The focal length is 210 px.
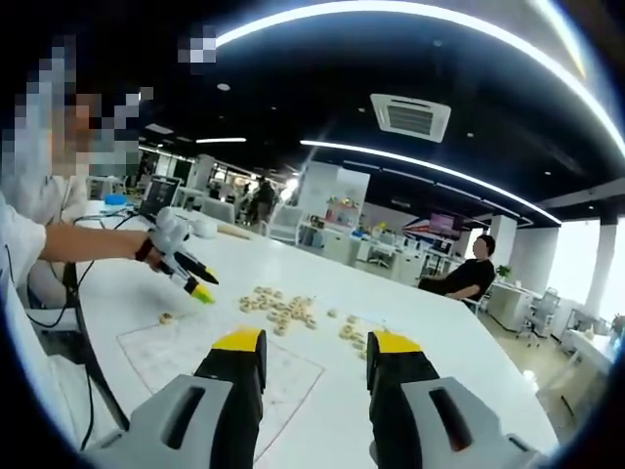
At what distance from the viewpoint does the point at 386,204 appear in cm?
540.5

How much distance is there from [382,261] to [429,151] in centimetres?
303.4

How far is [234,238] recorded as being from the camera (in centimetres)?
112.3

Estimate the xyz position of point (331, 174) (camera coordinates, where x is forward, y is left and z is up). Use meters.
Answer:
(5.018, -0.382, 1.568)

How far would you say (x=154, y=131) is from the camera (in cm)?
391.6

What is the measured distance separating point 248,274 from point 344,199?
12.718 ft

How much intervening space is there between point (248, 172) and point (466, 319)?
5231 millimetres

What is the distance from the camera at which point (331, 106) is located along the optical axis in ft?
8.559

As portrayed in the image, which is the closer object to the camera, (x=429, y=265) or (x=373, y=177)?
(x=429, y=265)

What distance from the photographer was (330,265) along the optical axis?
1.112 m

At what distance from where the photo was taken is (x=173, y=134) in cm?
432.0

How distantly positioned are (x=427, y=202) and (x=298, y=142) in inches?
152.90

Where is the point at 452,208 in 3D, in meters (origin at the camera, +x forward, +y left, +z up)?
(5.072, -4.006, 0.827)

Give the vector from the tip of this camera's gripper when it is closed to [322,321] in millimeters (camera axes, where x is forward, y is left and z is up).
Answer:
(365, -5, -161)

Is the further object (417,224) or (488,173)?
(417,224)

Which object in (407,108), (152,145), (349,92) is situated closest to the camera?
(407,108)

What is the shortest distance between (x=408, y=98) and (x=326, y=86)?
40.82 inches

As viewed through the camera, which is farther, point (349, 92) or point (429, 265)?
point (429, 265)

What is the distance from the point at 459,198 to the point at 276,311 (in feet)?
20.388

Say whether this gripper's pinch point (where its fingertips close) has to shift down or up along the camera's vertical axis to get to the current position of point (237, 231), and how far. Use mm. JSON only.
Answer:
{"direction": "up", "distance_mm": 94}

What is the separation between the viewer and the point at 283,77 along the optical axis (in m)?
2.049

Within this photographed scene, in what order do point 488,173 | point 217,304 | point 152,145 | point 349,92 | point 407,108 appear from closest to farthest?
point 217,304, point 407,108, point 349,92, point 488,173, point 152,145

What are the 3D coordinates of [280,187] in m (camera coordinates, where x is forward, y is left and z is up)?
(4.967, 0.882, 1.231)

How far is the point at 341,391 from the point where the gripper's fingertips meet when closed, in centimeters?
24.1

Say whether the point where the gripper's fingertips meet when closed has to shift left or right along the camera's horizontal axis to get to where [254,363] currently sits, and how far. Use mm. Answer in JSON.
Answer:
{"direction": "left", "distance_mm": 38}

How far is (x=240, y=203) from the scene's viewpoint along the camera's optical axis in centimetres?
472.4

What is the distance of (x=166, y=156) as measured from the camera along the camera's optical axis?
4350 millimetres
